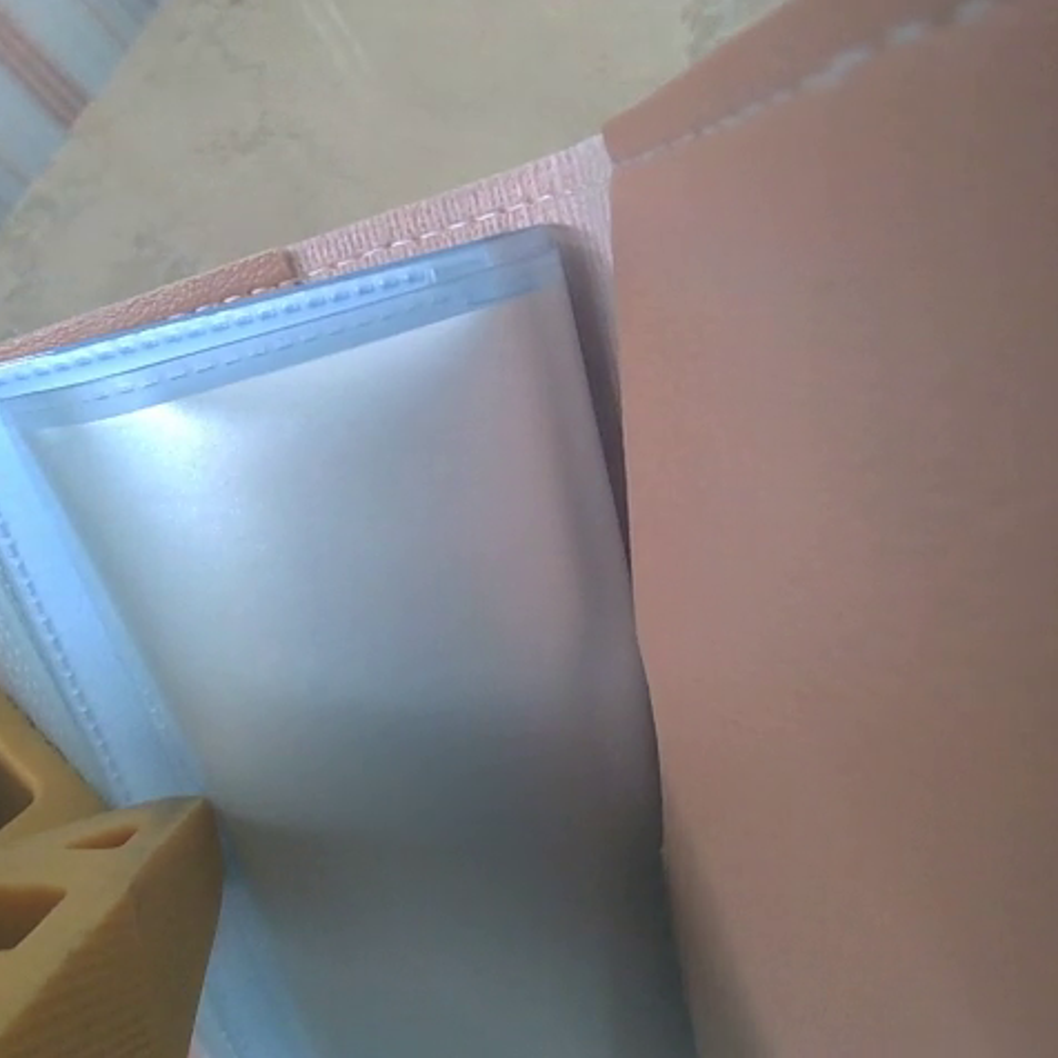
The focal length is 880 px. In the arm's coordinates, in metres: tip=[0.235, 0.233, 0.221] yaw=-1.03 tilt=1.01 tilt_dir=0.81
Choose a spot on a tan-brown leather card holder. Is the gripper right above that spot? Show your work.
Tan-brown leather card holder: at (947, 885)
Going straight down, the gripper lands at: (472, 834)
Offset right in the picture ≈ 0.043 m
Offset up in the picture ≈ -0.008 m
Picture right, in the arm's axes = (cos(yaw), sin(yaw)) = (cos(-1.03), sin(-1.03)) = (0.515, -0.857)
Picture up, in the arm's axes = (-sin(yaw), cos(yaw)) = (0.857, 0.515)
Move = offset right × picture right + offset up × picture up = 0.043 × (0.515, -0.857) + (-0.008) × (0.857, 0.515) = (0.015, -0.041) m
Target = tip + move = (0.235, 0.233) + (0.015, -0.041) = (0.250, 0.192) m
Distance to move = √(0.015² + (-0.041)²) = 0.044 m
Lined up (within 0.02 m)? 0.044 ≥ 0.02, so no
